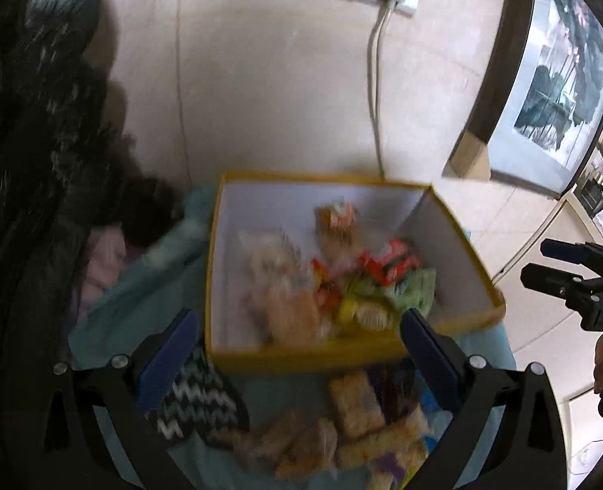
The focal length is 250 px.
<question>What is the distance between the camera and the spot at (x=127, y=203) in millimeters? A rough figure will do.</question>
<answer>About 276 millimetres.</answer>
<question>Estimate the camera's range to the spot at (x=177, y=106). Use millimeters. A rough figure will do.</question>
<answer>About 265 millimetres.</answer>
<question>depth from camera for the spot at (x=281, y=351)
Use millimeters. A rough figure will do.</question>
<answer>About 167 millimetres.</answer>
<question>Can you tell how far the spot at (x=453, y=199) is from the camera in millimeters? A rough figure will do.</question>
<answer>About 488 millimetres.</answer>
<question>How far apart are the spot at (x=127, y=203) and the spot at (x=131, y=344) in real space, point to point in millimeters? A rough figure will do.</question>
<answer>About 187 millimetres.</answer>
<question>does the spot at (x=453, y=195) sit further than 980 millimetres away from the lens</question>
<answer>No.</answer>
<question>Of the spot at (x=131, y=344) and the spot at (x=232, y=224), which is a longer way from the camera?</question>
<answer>The spot at (x=232, y=224).</answer>
